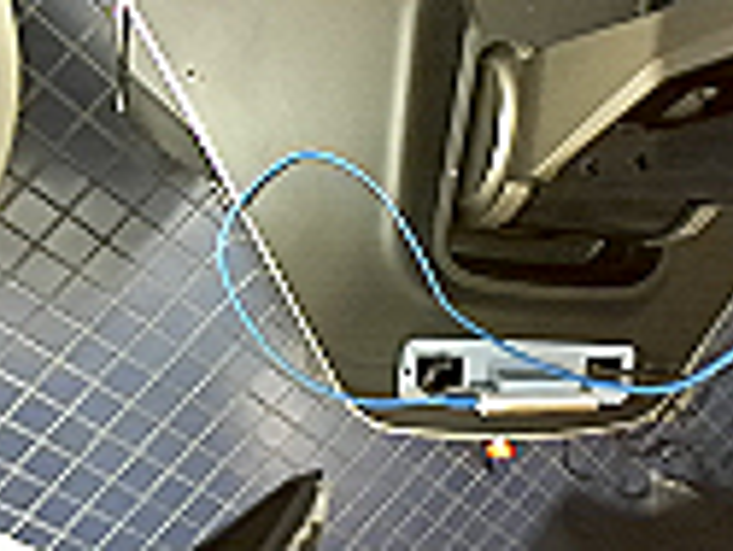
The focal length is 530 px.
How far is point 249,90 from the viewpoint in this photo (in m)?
0.36

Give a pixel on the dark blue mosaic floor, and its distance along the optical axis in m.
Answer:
[61, 366], 0.698 m

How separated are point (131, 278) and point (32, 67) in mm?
260

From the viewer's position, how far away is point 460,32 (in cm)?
35.7

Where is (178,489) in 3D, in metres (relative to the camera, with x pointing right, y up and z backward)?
(-0.274, -0.314, -0.778)

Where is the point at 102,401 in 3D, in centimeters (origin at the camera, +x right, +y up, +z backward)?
(-35.3, -17.0, -72.2)

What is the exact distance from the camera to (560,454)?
941mm

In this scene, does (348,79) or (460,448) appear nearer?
(348,79)

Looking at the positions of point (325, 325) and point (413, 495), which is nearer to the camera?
point (325, 325)

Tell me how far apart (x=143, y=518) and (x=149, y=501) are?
0.03 metres

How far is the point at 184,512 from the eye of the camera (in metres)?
0.79

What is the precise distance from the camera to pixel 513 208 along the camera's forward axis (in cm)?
34.4

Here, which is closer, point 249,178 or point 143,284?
point 249,178

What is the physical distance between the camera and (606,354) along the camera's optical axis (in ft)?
1.50

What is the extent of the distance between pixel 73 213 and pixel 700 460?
120.3 centimetres

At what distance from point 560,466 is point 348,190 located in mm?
794

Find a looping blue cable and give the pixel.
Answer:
(307, 296)

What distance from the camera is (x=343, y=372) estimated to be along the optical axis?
0.41 meters

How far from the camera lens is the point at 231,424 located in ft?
2.53
